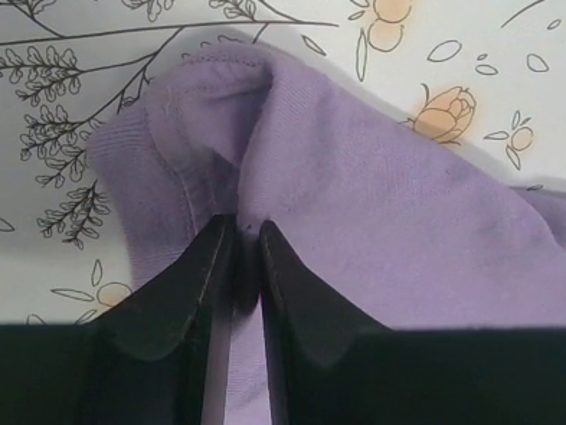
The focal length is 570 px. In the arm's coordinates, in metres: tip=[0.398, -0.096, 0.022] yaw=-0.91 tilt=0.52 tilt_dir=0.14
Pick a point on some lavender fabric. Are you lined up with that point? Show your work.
Lavender fabric: pixel (434, 245)
Going straight down, the gripper lands at: (242, 232)
Error right in the picture ~ 0.062 m
Error up in the picture ~ -0.016 m
Picture right, in the arm's axes = (cos(yaw), sin(yaw)) = (cos(-0.91), sin(-0.91)) = (0.614, -0.790)
Picture up, in the arm's axes = (-sin(yaw), cos(yaw)) = (0.790, 0.614)
Move = error right * picture right + error up * picture up = 0.062 * (0.614, -0.790) + (-0.016) * (0.790, 0.614) = (0.025, -0.059) m
Goal = tip + move = (0.398, -0.096) + (0.025, -0.059) = (0.423, -0.155) m
Length of the move = sqrt(0.025**2 + (-0.059)**2) = 0.064 m
Lined up (within 0.02 m)? 0.064 >= 0.02, so no
